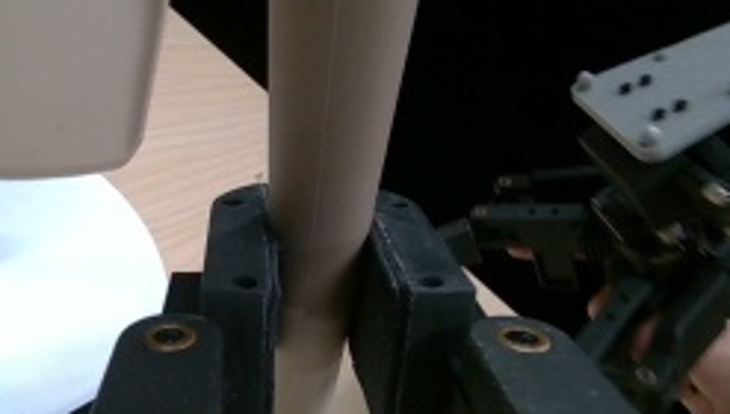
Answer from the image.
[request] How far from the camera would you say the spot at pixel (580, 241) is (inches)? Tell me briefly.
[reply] Roughly 11.7 inches.
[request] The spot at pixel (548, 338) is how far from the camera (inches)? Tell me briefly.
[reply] Around 3.1 inches.
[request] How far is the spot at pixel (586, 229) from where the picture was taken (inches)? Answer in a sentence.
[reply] The spot at pixel (586, 229) sits about 11.6 inches away.
